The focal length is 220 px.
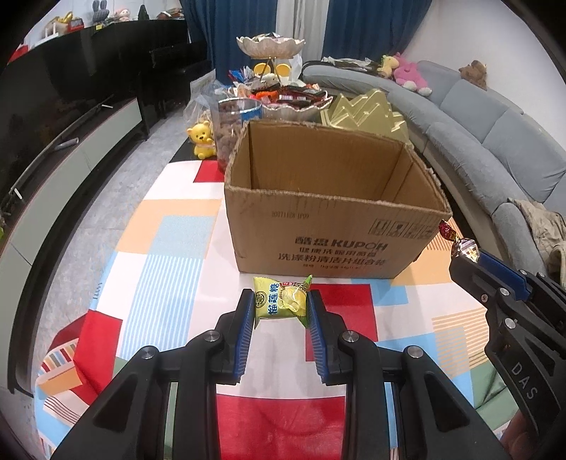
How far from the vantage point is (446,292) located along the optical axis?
0.927 feet

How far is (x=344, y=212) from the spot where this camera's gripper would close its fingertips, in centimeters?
9.6

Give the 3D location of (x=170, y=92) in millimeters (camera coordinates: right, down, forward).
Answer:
(-1003, -1348, 1449)

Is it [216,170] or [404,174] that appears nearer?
[404,174]

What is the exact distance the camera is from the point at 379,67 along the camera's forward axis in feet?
5.140

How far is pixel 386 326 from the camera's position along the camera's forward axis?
252 millimetres

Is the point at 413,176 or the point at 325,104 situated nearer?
the point at 413,176

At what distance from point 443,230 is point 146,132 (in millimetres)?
1895

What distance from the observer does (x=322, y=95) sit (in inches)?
18.59

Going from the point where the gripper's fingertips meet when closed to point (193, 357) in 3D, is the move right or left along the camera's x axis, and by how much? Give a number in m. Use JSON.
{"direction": "left", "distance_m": 0.030}

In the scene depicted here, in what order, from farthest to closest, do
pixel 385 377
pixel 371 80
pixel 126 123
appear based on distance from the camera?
pixel 371 80 > pixel 126 123 > pixel 385 377

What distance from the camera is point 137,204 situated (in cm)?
93.3

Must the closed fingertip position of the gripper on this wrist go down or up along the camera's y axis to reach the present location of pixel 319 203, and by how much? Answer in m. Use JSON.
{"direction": "up", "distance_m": 0.065}

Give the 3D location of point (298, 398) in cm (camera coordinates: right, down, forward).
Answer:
(2.0, 17.9, 19.7)

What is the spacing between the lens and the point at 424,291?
0.932 feet

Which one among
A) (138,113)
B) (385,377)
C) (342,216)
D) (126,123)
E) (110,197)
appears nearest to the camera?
(385,377)

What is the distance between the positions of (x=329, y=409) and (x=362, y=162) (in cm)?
33.5

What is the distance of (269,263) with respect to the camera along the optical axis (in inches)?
10.36

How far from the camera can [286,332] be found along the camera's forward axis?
9.70 inches

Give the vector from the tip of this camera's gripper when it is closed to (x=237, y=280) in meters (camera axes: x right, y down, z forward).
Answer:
(-0.057, 0.019, 0.156)

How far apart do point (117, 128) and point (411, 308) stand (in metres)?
1.668

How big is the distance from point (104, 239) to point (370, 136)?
1116 mm

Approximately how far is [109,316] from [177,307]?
11.9 centimetres

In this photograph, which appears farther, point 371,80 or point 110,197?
point 371,80

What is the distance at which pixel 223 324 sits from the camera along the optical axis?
84 millimetres

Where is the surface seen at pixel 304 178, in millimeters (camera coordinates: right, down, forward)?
(37, -96, 328)

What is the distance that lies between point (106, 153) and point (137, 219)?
1128 millimetres
